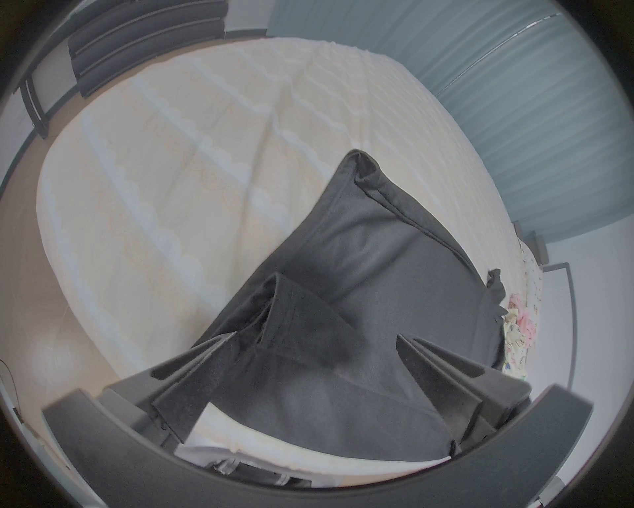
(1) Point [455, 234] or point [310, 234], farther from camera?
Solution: Point [455, 234]
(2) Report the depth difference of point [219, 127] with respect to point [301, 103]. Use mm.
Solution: -52 mm
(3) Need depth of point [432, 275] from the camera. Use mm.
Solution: 197 mm
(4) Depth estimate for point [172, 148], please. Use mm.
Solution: 107 mm
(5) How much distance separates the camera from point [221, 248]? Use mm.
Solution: 112 mm
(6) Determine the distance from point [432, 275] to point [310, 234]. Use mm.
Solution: 174 mm
